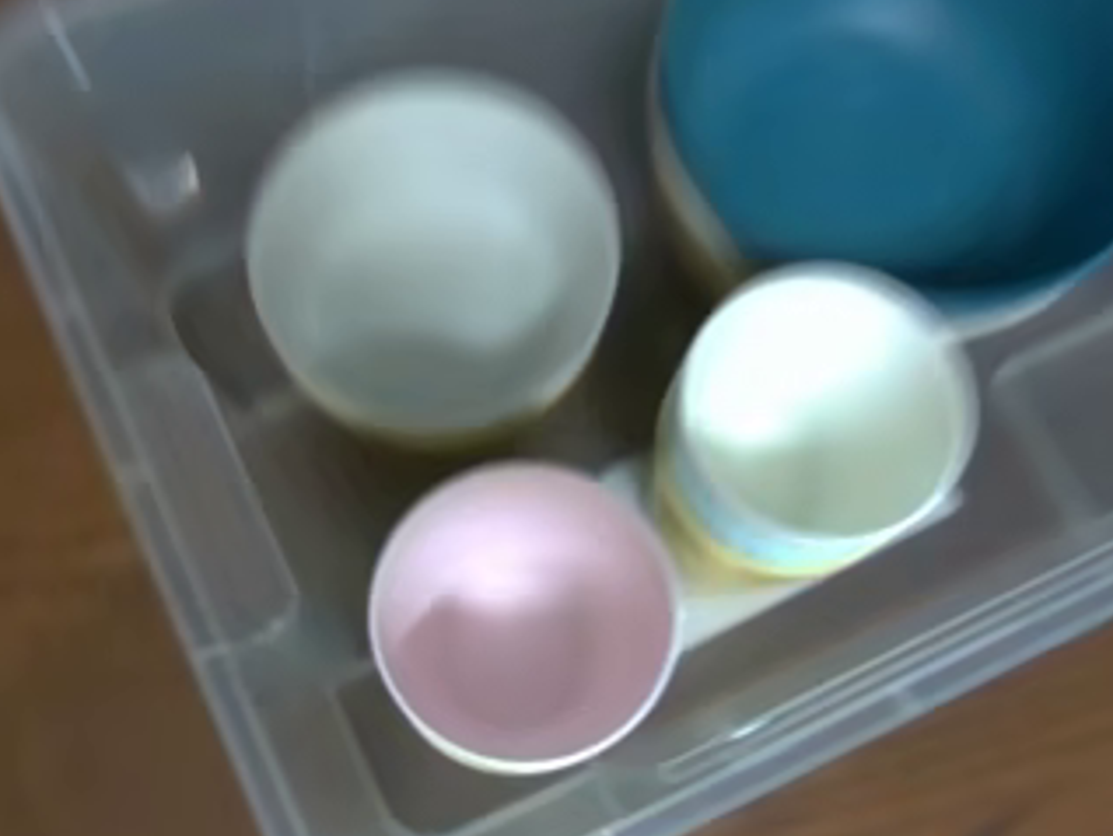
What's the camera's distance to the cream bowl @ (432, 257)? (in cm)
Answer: 41.8cm.
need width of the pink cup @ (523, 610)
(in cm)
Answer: 7.6cm.
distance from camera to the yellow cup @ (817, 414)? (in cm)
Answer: 34.4cm.
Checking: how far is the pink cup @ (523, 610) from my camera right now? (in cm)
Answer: 30.0cm.
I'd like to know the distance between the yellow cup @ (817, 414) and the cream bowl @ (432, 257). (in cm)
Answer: 15.6cm.
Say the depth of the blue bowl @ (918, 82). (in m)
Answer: 0.427m.
